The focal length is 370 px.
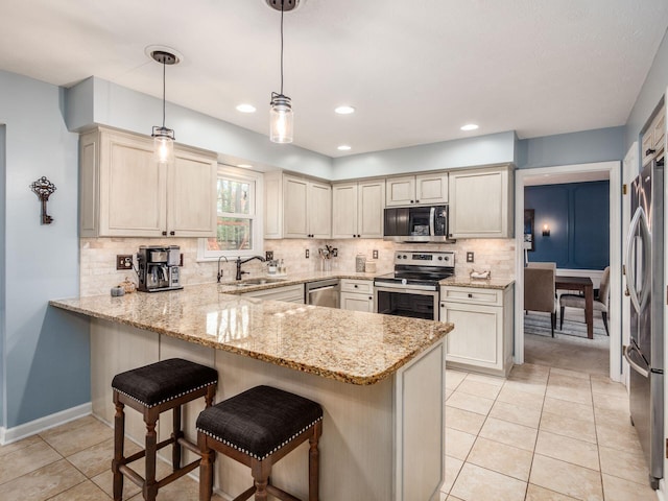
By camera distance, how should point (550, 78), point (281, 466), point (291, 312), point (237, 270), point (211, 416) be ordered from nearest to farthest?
point (211, 416) → point (281, 466) → point (291, 312) → point (550, 78) → point (237, 270)

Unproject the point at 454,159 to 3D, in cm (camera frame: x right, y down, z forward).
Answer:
(130, -98, 402)

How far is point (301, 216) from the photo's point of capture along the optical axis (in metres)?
4.52

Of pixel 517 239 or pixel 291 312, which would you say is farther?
pixel 517 239

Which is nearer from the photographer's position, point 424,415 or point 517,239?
point 424,415

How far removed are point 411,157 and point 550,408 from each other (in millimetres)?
2822

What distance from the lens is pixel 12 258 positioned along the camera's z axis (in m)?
2.47

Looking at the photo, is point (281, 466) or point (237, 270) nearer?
point (281, 466)

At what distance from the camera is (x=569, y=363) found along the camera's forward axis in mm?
4078

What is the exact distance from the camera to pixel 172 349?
2184 mm

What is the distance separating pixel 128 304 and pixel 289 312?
1139 mm

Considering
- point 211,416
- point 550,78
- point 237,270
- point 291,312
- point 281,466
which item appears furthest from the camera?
point 237,270

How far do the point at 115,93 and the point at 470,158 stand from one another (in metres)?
3.25

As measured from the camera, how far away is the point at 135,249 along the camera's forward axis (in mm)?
3121

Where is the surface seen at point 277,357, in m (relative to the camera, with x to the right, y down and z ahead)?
(-0.20, 0.39, 1.35)

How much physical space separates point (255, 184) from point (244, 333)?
9.66ft

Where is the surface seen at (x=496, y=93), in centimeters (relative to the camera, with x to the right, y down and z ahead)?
(121, -117, 278)

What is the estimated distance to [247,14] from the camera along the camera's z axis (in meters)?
1.83

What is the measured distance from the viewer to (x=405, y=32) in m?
2.00

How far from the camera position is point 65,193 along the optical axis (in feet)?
8.94

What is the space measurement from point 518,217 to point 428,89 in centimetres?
203

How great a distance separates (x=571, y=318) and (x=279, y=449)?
6578mm

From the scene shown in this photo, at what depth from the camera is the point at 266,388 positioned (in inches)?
64.5
